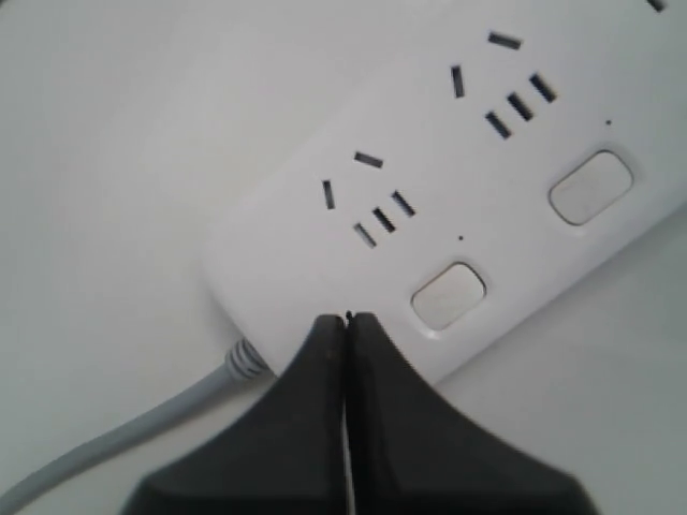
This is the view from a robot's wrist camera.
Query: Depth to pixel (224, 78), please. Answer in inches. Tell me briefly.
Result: Pixel (224, 78) sits about 6.3 inches away.
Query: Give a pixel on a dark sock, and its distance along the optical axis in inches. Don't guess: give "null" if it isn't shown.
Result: null
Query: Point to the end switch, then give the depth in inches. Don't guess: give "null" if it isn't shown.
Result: (449, 296), 5.0 inches
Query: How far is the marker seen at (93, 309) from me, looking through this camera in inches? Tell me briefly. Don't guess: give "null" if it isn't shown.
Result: null
